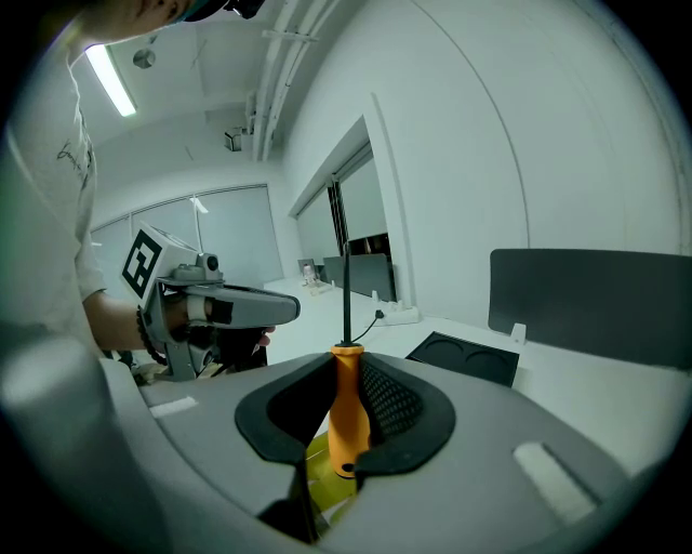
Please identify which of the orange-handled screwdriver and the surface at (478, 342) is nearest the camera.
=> orange-handled screwdriver
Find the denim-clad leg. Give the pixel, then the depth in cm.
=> not in view
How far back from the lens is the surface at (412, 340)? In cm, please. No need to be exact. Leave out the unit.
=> 47
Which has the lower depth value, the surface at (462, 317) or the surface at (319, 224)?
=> surface at (462, 317)
